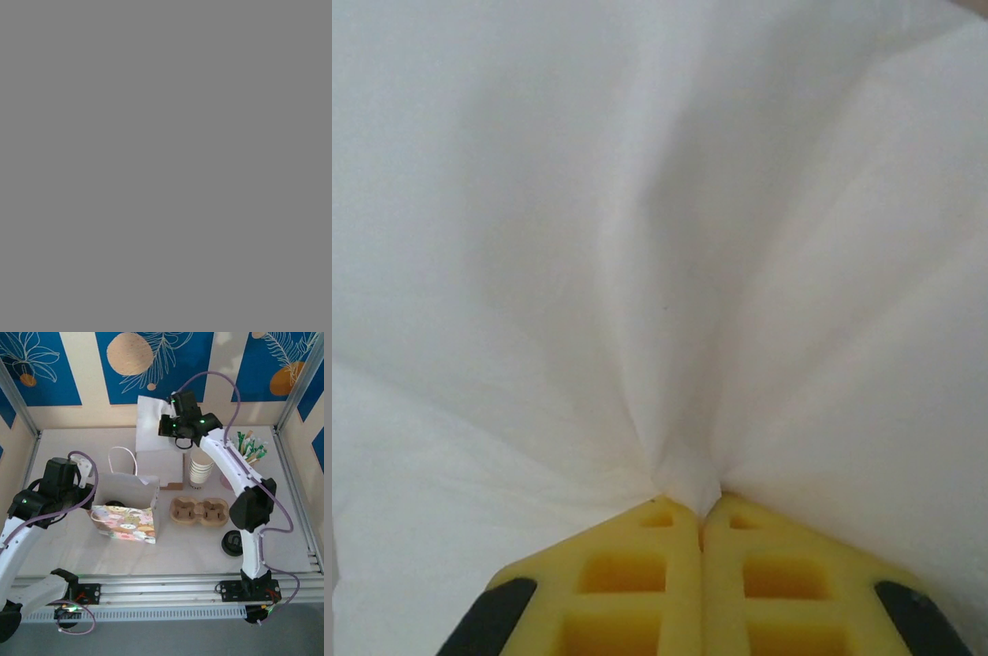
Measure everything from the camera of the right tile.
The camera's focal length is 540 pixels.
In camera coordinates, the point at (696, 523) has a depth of 7.8 centimeters.
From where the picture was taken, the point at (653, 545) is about 7.2 centimeters away.
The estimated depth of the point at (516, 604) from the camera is 6.0 centimeters.
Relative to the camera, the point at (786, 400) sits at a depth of 10.4 centimeters.
